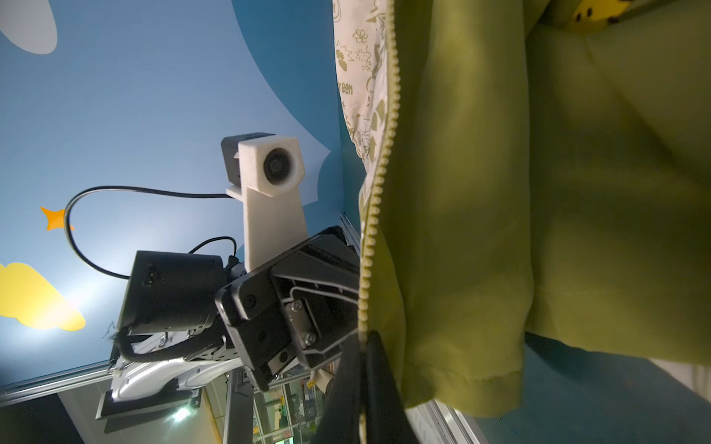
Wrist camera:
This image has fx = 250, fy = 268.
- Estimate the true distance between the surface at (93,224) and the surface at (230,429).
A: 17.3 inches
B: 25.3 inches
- B
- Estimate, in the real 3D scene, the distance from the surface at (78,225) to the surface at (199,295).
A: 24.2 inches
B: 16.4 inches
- A
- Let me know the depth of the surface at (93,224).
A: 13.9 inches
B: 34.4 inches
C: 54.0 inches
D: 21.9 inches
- D
